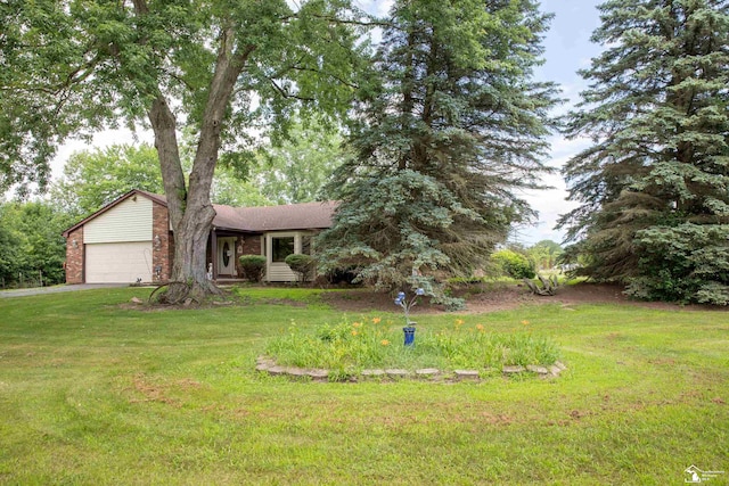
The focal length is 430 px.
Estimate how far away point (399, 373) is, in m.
4.398
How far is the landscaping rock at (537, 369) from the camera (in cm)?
449.2
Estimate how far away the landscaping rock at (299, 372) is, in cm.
453.1
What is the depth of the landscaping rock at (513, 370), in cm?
448.8
